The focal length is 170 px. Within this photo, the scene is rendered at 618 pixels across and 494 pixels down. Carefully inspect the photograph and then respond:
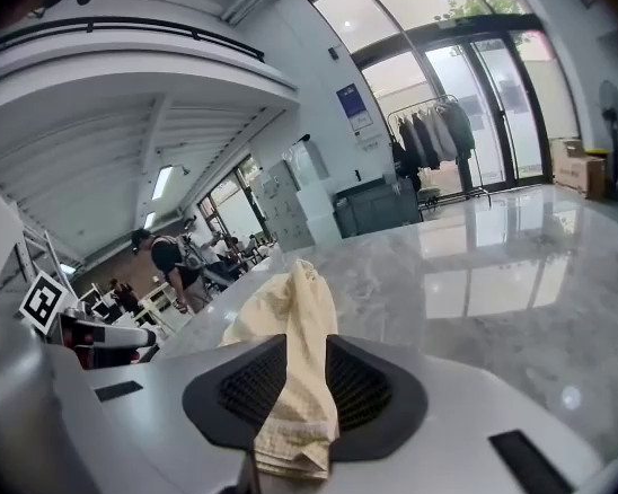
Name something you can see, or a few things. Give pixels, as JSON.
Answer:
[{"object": "pants", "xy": [293, 309]}]

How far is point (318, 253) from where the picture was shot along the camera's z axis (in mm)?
577

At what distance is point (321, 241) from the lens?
2781 mm

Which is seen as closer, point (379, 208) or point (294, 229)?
point (379, 208)

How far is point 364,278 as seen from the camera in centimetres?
34.1

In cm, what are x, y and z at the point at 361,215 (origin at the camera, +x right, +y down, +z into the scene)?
(73.5, -43.7, 231.7)

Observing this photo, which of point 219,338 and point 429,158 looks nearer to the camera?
point 219,338

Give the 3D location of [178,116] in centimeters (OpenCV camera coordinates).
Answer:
(-164.4, -168.5, 153.6)

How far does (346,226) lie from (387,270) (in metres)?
2.221

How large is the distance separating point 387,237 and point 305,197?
2.234m

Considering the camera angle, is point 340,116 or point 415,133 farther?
point 340,116

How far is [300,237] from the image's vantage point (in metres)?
3.039

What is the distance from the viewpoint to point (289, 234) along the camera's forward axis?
3.112 metres

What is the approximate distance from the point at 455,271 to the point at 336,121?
2.808 m

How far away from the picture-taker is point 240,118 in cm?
243.2

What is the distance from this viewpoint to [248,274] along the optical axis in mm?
672

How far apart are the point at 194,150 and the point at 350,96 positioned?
2814 mm

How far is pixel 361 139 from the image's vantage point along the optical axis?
2236mm
